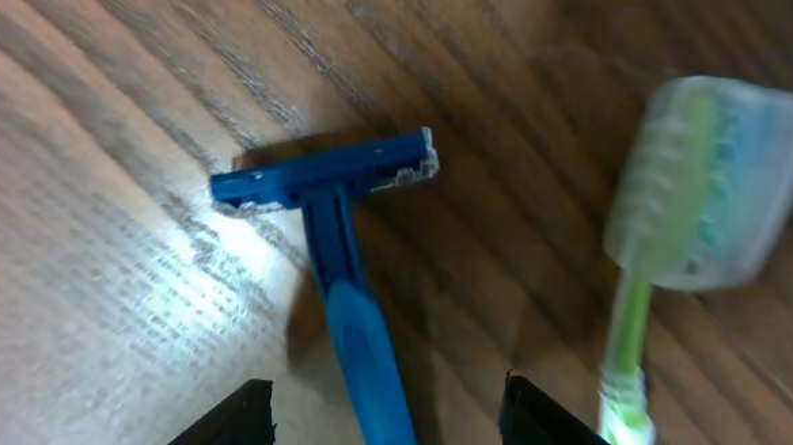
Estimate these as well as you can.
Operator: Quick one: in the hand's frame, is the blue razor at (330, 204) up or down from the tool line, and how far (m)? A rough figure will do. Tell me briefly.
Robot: Move 0.04 m up.
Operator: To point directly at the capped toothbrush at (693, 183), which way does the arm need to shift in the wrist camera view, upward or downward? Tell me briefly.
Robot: Up, as the camera sees it.
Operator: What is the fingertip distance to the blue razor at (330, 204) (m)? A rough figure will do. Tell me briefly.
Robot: About 0.04 m.
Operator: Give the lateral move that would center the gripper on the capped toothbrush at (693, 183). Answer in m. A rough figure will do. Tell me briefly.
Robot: About 0.05 m right, I think.
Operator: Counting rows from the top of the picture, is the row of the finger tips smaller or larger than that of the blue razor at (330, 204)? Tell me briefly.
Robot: The row number is larger for the finger tips.
